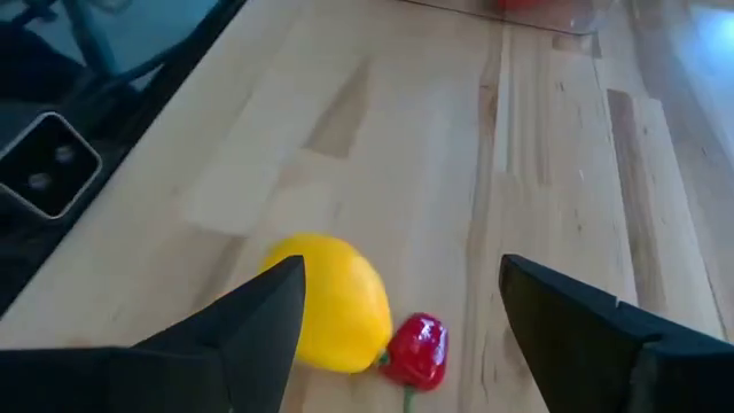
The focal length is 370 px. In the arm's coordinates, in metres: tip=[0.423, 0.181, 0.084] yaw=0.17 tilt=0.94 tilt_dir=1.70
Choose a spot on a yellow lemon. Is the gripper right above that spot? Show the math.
Yellow lemon: at (348, 322)
Going straight down, the gripper lands at: (391, 326)
Offset right in the image ~ -0.017 m
Offset up in the image ~ -0.001 m
Image right, in the arm's axes = (cos(yaw), sin(yaw)) = (cos(0.17), sin(0.17)) = (0.986, 0.169)
Image up, in the arm's axes = (-sin(yaw), cos(yaw)) = (-0.169, 0.986)
Move = offset right * image right + offset up * image up = -0.017 * (0.986, 0.169) + (-0.001) * (-0.169, 0.986) = (-0.017, -0.004) m
New position = tip + move = (0.423, 0.181) + (-0.017, -0.004) = (0.406, 0.177) m
Length of the move = sqrt((-0.017)**2 + (-0.004)**2) = 0.017 m
Lined up (within 0.02 m)? 0.017 < 0.02, so yes
